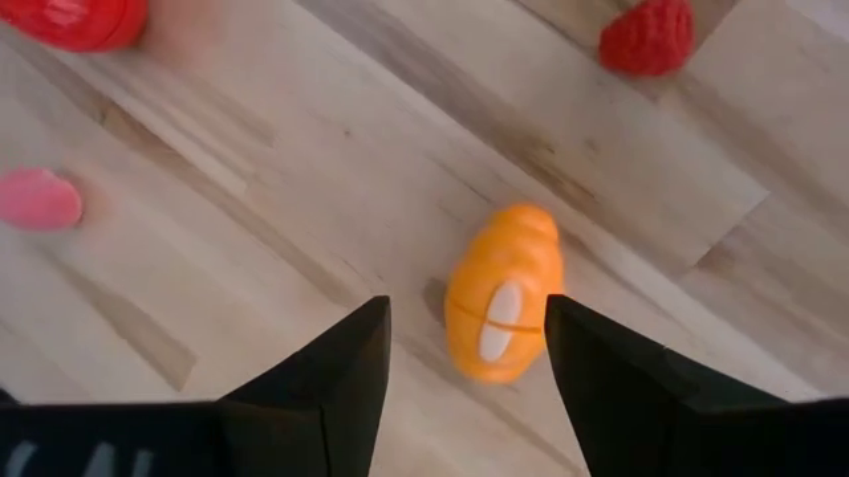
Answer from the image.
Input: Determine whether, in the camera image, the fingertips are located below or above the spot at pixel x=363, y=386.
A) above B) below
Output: A
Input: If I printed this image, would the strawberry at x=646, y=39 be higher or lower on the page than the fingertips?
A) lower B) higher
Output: B
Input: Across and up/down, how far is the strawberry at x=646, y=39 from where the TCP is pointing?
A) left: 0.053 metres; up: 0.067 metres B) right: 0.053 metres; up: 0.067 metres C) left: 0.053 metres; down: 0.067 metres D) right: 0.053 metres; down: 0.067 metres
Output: B
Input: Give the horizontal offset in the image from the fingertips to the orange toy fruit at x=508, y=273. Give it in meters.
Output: right: 0.015 metres
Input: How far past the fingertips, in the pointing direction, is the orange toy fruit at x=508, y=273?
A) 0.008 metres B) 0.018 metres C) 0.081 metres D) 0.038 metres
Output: D
